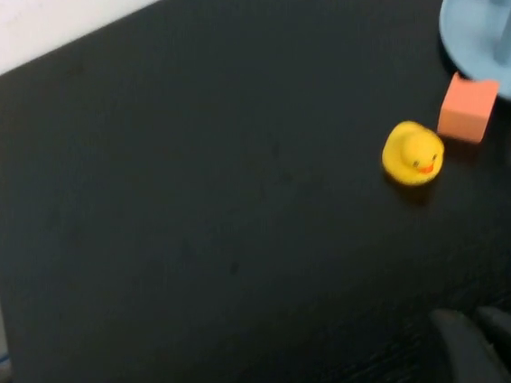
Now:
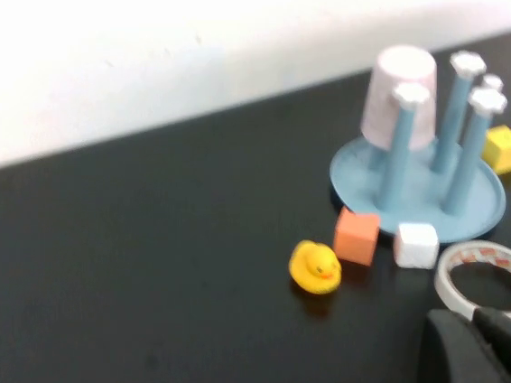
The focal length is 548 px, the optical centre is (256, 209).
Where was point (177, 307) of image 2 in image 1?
[260, 207]
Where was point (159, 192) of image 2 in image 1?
[235, 62]
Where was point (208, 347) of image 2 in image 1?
[293, 252]
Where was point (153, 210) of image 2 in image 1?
[230, 86]
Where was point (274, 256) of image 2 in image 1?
[366, 139]
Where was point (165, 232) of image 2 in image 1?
[244, 115]
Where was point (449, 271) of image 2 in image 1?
out of view
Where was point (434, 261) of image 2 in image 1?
out of view
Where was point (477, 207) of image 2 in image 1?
out of view
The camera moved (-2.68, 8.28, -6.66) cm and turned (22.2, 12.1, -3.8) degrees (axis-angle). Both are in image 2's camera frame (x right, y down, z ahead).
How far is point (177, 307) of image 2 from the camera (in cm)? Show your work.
Match in image 1: (260, 207)
Lens distortion: small
Corrected for the turn = (260, 207) rotated by (-22.2, -12.1, 3.8) degrees = (129, 430)
Disparity in y = 430 - 307 = 123 px
Pixels from centre = 430 - 209 = 221 px
Depth = (focal length * move down - pixels from centre * move ahead) / disparity = (548 * 8.28 - 221 * (-6.66)) / 123 = (4537.44 - (-1471.86)) / 123 = 6009.3 / 123 = 48.9 cm
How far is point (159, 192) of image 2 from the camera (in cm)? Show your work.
Match in image 1: (235, 62)
Lens distortion: small
Corrected for the turn = (235, 62) rotated by (-22.2, -12.1, 3.8) degrees = (120, 273)
Disparity in y = 273 - 192 = 81 px
Pixels from centre = 273 - 209 = 64 px
Depth = (focal length * move down - pixels from centre * move ahead) / disparity = (548 * 8.28 - 64 * (-6.66)) / 81 = (4537.44 - (-426.24)) / 81 = 4963.68 / 81 = 61.3 cm
